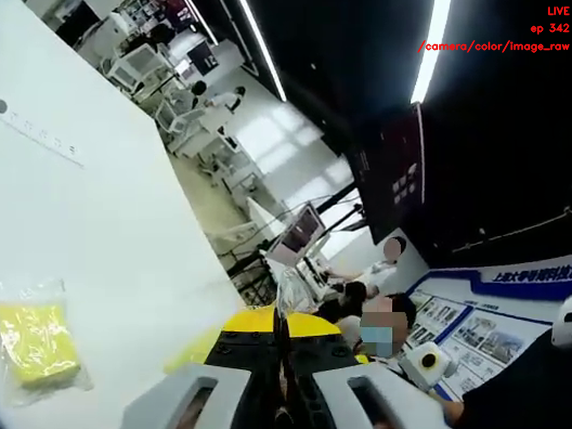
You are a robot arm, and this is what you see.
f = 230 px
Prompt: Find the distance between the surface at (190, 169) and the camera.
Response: 3.73 meters

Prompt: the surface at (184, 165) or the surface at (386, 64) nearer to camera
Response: the surface at (386, 64)

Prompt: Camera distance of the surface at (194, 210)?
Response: 2.83 meters

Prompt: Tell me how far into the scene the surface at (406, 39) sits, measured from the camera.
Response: 1.60 meters

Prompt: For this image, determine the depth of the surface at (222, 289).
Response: 0.58 meters

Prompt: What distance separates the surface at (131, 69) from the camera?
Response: 1.65 meters

